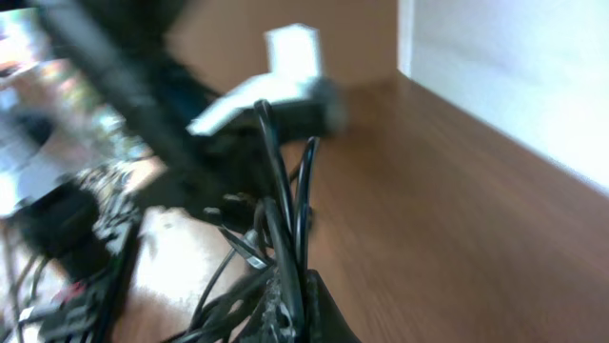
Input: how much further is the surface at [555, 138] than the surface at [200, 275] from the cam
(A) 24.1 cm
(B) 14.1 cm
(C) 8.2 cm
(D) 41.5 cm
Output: (C) 8.2 cm
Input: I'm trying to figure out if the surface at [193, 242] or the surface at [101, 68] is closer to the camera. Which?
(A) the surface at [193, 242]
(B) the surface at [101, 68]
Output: (B) the surface at [101, 68]
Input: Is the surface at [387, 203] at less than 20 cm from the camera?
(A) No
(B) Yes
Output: (A) No
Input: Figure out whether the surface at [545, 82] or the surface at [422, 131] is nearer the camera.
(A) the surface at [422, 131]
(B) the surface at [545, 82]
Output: (B) the surface at [545, 82]
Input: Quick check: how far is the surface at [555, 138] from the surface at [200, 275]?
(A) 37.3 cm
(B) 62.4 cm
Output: (B) 62.4 cm
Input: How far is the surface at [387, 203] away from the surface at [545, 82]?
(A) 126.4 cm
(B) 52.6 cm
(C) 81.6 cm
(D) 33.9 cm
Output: (D) 33.9 cm
